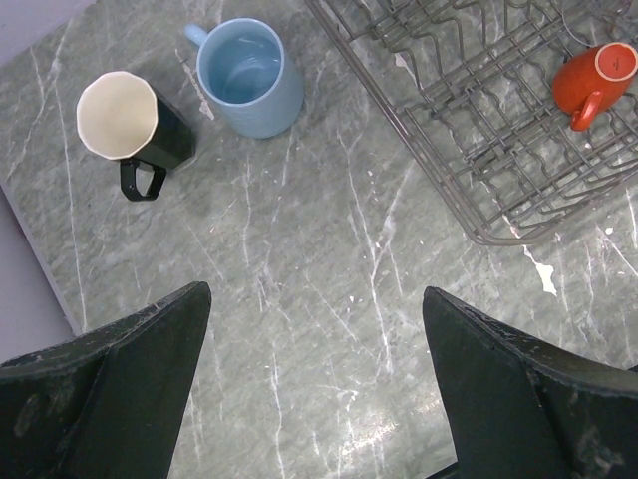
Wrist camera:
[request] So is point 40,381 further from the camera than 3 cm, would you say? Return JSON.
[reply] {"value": true}
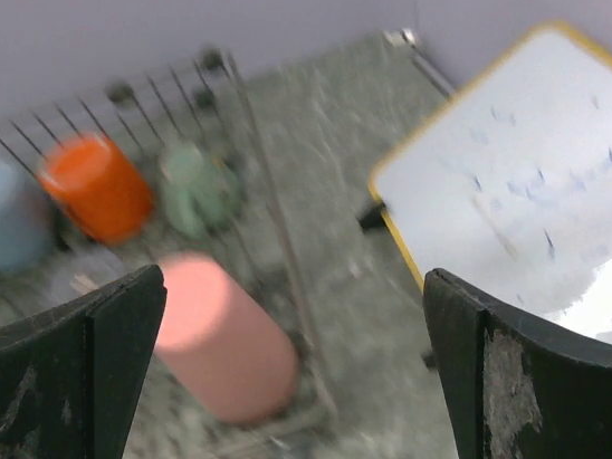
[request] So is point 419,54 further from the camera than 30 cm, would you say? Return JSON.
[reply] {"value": true}
